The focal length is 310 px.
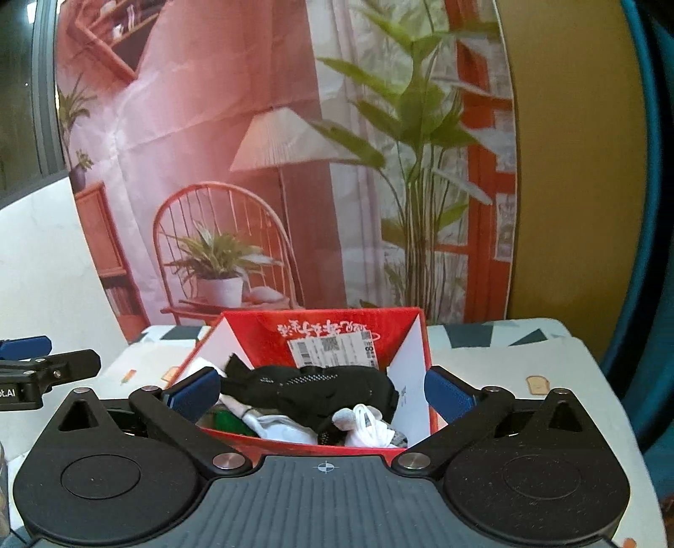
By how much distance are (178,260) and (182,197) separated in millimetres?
189

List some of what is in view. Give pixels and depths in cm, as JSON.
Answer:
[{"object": "table", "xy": [526, 358], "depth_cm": 47.6}, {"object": "red cardboard box", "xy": [337, 322], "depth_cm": 46.7}, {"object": "black glove", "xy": [320, 389], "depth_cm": 36.1}]

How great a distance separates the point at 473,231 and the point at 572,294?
12.88 inches

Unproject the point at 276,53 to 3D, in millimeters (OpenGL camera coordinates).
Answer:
(-103, 518, -525)

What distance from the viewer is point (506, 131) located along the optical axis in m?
0.508

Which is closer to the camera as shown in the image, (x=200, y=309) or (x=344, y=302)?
(x=344, y=302)

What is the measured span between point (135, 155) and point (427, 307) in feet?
2.884

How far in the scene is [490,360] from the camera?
49.7cm

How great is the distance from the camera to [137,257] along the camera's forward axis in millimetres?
858

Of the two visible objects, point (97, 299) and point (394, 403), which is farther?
point (97, 299)

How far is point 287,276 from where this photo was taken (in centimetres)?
78.3

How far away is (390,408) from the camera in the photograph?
1.225ft

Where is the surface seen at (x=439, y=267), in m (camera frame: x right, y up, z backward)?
(0.262, 0.063, -0.686)

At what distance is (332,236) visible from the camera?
710 millimetres

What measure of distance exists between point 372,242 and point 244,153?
35.8 cm

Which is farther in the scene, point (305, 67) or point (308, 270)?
point (308, 270)

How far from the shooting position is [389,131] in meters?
0.572

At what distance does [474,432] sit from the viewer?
6.6cm
